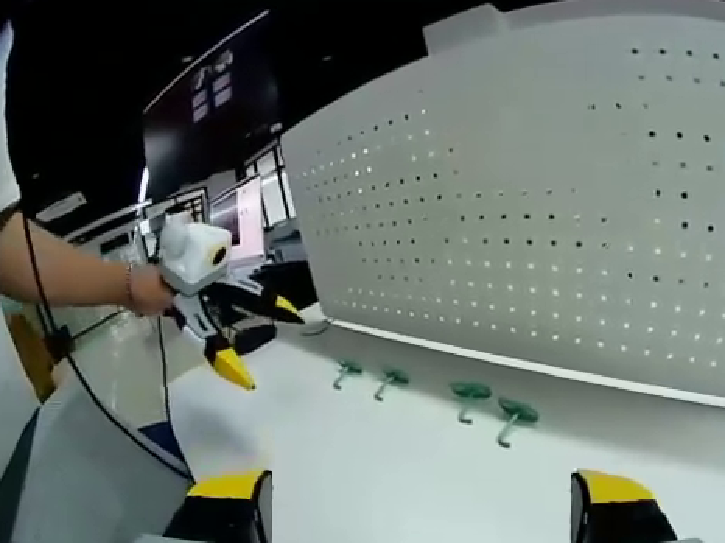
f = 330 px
Distance between the white pegboard plate at pixel column 568, row 189 and the hooks at pixel column 470, row 392 please
Use cm. Just the number. 23.1
How far off is the white pegboard plate at pixel column 568, row 189 from whoever took this picture (cm)? Just the number. 25.0
What's the distance from my viewpoint to the surface at column 420, row 332 (cm)? Just the number. 45.6
Is the hooks at pixel column 470, row 392 or the surface at column 271, row 78 the nearer one? hooks at pixel column 470, row 392
Depth reading at the surface at column 308, row 255 (cm)? Just the number. 61.3
What distance is the surface at column 590, row 512 from the camera at (cm)? Just the number. 5.7
